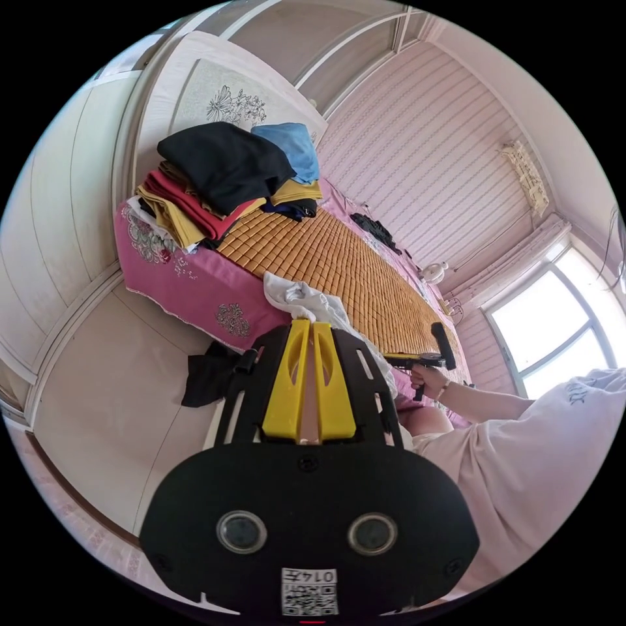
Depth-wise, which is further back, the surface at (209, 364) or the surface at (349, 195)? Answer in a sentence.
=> The surface at (349, 195) is farther.
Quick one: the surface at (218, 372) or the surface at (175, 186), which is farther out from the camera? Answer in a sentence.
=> The more distant is the surface at (218, 372).
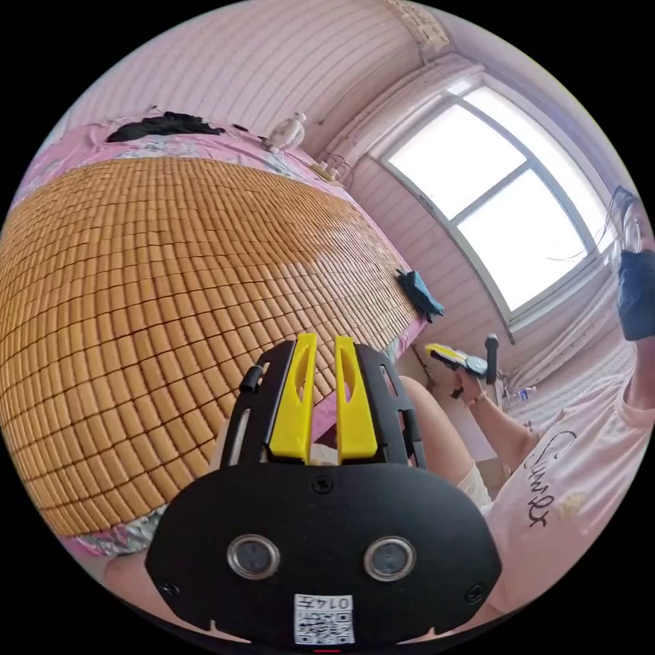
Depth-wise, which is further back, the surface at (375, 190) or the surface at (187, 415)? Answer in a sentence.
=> The surface at (375, 190) is farther.
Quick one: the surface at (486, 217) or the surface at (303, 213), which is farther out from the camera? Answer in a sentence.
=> The more distant is the surface at (486, 217).
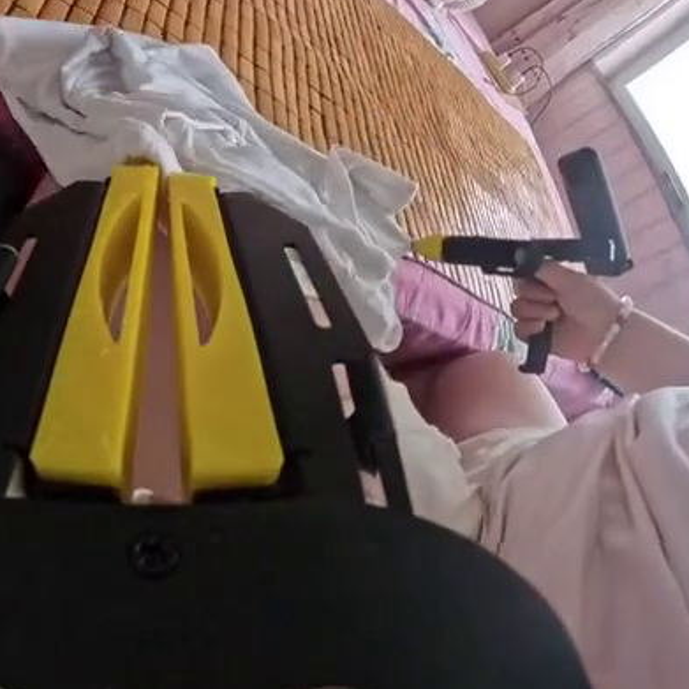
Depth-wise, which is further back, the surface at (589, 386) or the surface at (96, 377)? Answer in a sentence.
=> The surface at (589, 386) is farther.
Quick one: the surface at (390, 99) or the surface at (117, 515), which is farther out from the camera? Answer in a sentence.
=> The more distant is the surface at (390, 99).
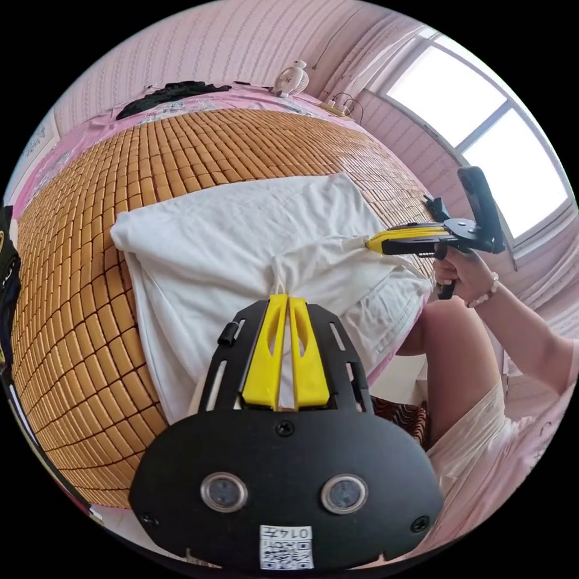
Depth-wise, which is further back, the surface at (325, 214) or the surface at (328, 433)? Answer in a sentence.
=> The surface at (325, 214) is farther.
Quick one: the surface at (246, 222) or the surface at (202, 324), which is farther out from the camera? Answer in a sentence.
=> The more distant is the surface at (246, 222).
